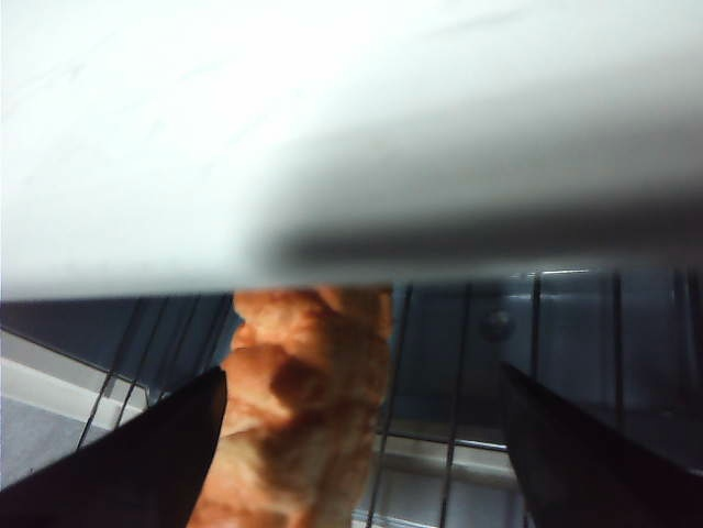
The bread: still ahead of the fingertips after they advance 20 millimetres in the direction they face? True or false?
False
Could you tell me how far to the left or right the bread is from the fingers?
16 millimetres to the left
